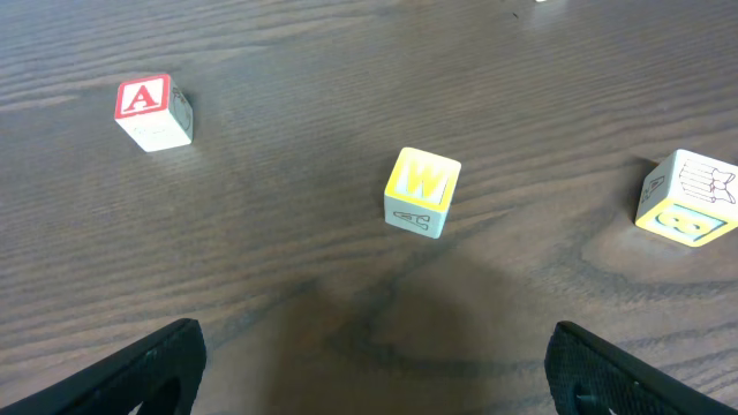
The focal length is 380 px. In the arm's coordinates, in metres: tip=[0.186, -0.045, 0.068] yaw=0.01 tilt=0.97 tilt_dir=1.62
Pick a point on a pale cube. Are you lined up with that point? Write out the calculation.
Pale cube: pixel (687, 208)
Going straight down, the gripper lands at: (378, 373)
Error right in the image ≈ 0.140 m
Error up in the image ≈ 0.066 m
Image right, in the arm's axes = (cos(yaw), sin(yaw)) = (cos(0.01), sin(0.01)) = (1.000, 0.010)
Image up, in the arm's axes = (-sin(yaw), cos(yaw)) = (-0.010, 1.000)
Move = error right × image right + error up × image up = 0.140 × (1.000, 0.010) + 0.066 × (-0.010, 1.000) = (0.139, 0.067) m
New position = tip + move = (0.186, -0.045) + (0.139, 0.067) = (0.325, 0.022) m
Length of the move = √(0.139² + 0.067²) = 0.154 m
Lined up (within 0.02 m)? 0.154 ≥ 0.02, so no
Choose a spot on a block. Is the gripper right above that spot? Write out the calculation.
Block: pixel (419, 191)
Going straight down, the gripper lands at: (378, 373)
Error right in the image ≈ 0.020 m
Error up in the image ≈ 0.074 m
Image right, in the arm's axes = (cos(yaw), sin(yaw)) = (cos(0.01), sin(0.01)) = (1.000, 0.010)
Image up, in the arm's axes = (-sin(yaw), cos(yaw)) = (-0.010, 1.000)
Move = error right × image right + error up × image up = 0.020 × (1.000, 0.010) + 0.074 × (-0.010, 1.000) = (0.019, 0.074) m
New position = tip + move = (0.186, -0.045) + (0.019, 0.074) = (0.205, 0.029) m
Length of the move = √(0.019² + 0.074²) = 0.076 m
Lined up (within 0.02 m)? 0.076 ≥ 0.02, so no
